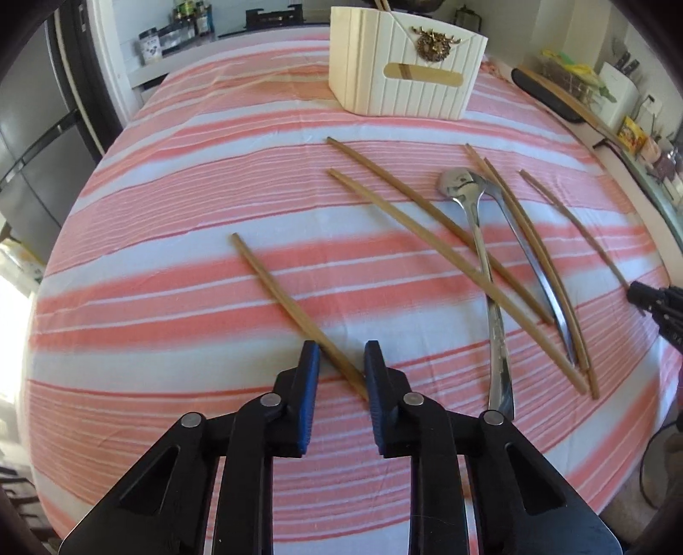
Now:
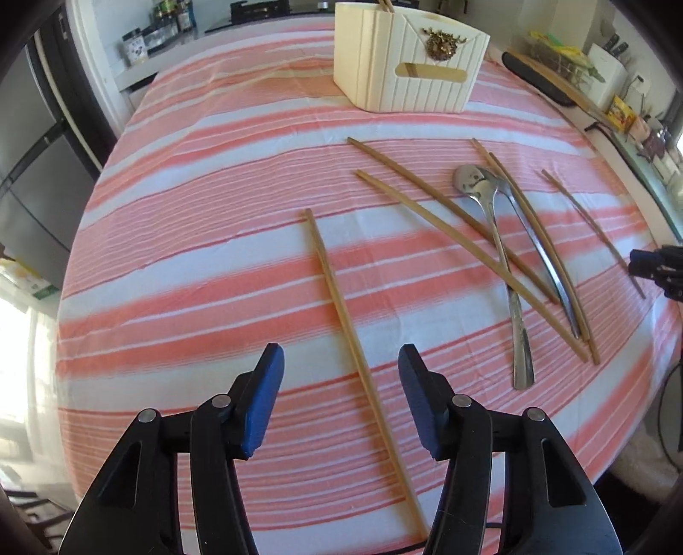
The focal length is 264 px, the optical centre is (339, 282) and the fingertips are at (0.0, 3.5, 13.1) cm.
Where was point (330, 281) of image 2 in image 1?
[268, 280]
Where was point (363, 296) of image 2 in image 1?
[309, 298]
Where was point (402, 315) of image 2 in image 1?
[351, 323]
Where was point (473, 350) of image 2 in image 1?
[436, 374]
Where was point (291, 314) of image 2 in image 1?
[230, 310]
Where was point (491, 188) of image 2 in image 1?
[478, 190]
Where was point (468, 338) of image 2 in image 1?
[430, 359]
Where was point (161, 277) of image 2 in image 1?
[122, 264]
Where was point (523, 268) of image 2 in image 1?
[512, 281]
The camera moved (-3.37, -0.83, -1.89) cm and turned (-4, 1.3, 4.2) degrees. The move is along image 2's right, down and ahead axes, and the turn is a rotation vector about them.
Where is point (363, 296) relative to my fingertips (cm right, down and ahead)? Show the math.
Same point in image 1: (309, 298)
Lens distortion: small
Without the rotation = (309, 298) rotated by (4, -1.3, -4.2) degrees = (304, 282)
Disparity in x = 304 - 363 = -59 px
Pixels from centre = 304 - 339 = -35 px
Depth = (focal length * move right - pixels from centre * move ahead) / disparity = (264 * (-3.37) - (-35) * (-1.89)) / (-59) = (-889.68 - 66.15) / (-59) = -955.83 / (-59) = 16.2 cm
Right of the camera = (x - centre x) * depth / focal length = (363 - 339) * 16.2 / 264 = 1.5 cm
Down from the camera = (y - centre y) * depth / focal length = (296 - 282) * 16.2 / 264 = 0.9 cm
Offset = (right, down, depth) - fingertips = (1.5, 0.9, 16.2) - (0.0, 3.5, 13.1) = (1.5, -2.6, 3.1) cm
Would the fingertips close on that exact spot? no
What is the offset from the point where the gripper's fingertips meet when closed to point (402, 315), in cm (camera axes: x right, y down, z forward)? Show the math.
Same point in image 1: (351, 323)
Lens distortion: small
Without the rotation = (351, 323) rotated by (4, -1.3, -4.2) degrees = (347, 304)
Disparity in x = 347 - 402 = -55 px
Pixels from centre = 347 - 339 = 8 px
Depth = (focal length * move right - pixels from centre * move ahead) / disparity = (264 * (-3.37) - 8 * (-1.89)) / (-55) = (-889.68 - (-15.12)) / (-55) = -874.56 / (-55) = 15.9 cm
Right of the camera = (x - centre x) * depth / focal length = (402 - 339) * 15.9 / 264 = 3.8 cm
Down from the camera = (y - centre y) * depth / focal length = (315 - 282) * 15.9 / 264 = 2.0 cm
Offset = (right, down, depth) - fingertips = (3.8, 2.0, 15.9) - (0.0, 3.5, 13.1) = (3.8, -1.5, 2.8) cm
Would the fingertips close on that exact spot? no
